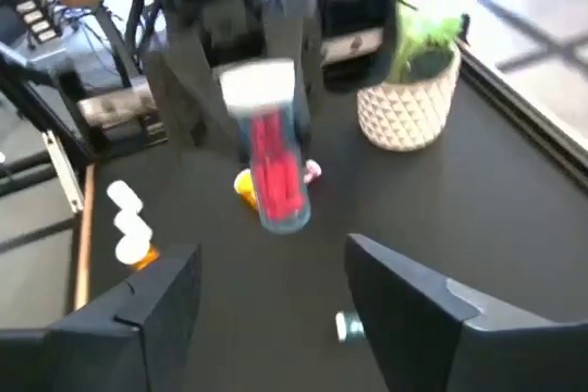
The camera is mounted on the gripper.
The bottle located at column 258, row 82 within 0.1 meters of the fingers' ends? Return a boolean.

True

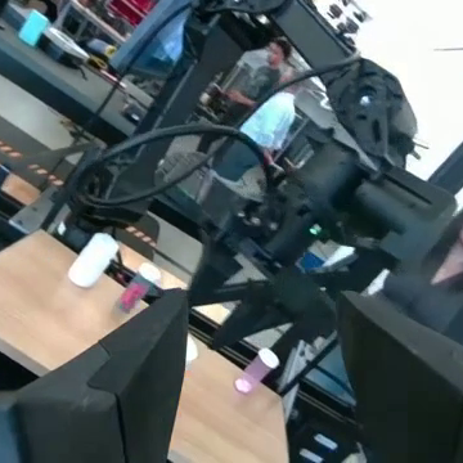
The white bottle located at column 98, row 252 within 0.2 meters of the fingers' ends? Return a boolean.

False

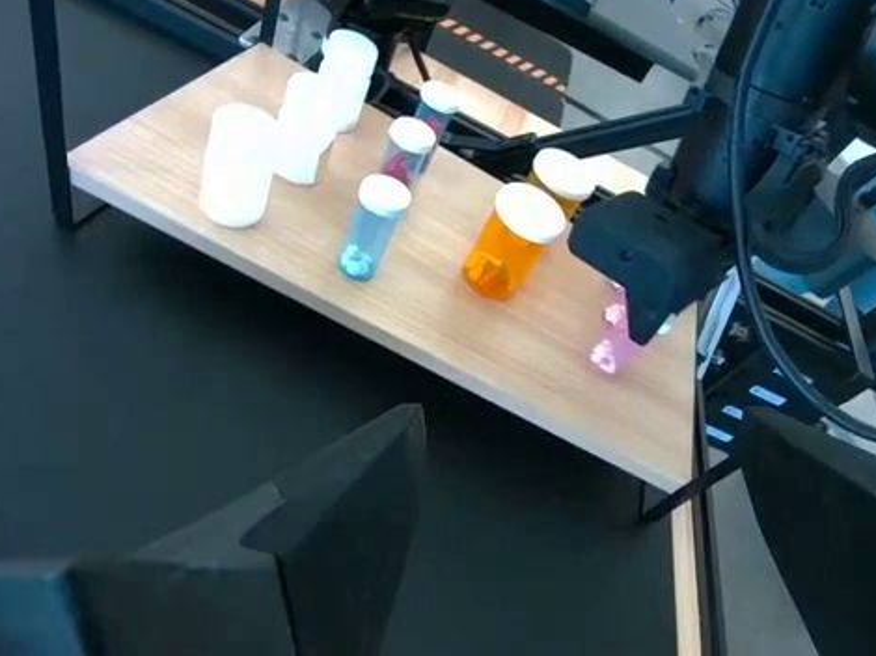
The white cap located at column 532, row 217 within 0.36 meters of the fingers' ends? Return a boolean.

True

